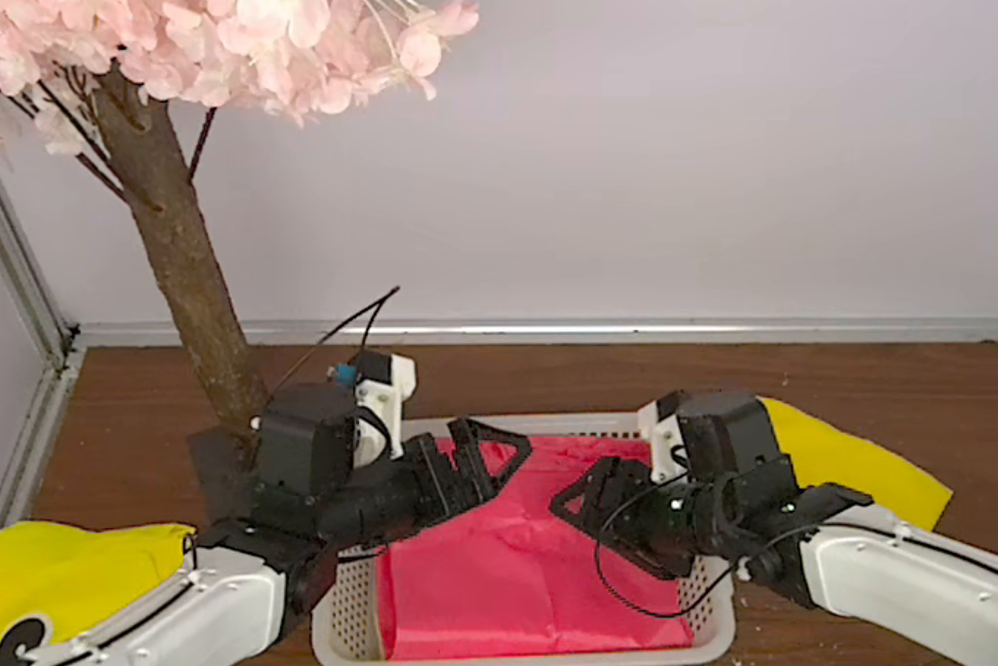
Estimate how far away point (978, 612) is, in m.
0.56
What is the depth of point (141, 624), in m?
0.56
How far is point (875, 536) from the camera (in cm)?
65.1
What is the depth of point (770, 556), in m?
0.70
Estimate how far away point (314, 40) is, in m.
0.44
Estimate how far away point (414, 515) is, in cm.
80.4
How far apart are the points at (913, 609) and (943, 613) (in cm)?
2.3
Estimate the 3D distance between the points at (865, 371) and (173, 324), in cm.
74.9
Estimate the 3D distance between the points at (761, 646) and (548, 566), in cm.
22.7
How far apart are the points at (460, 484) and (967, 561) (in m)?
0.35
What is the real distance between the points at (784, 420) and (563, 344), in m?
0.26
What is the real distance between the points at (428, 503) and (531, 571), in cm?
16.8
